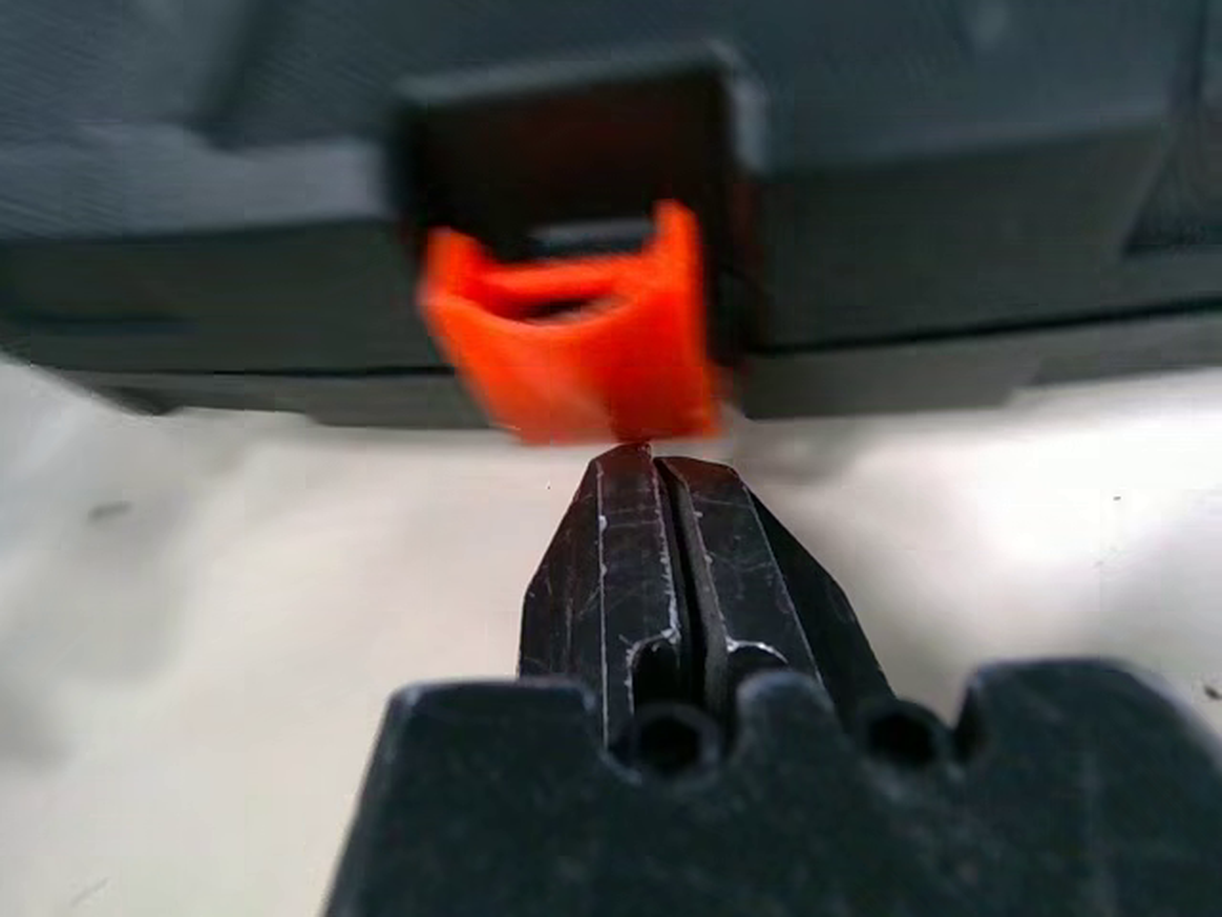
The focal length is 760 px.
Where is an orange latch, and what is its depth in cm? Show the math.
Pixel: (575, 348)
Edges: (442, 345), (704, 316)
Apparent size = √((704 − 442)² + (345 − 316)²) = 264 px
True size ≈ 2.9 cm
Distance = focal length × true size / apparent size = 760 × 2.9 / 264 = 8.3 cm
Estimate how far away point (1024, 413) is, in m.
0.11
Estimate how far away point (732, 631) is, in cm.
6.6
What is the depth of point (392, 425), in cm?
13.2
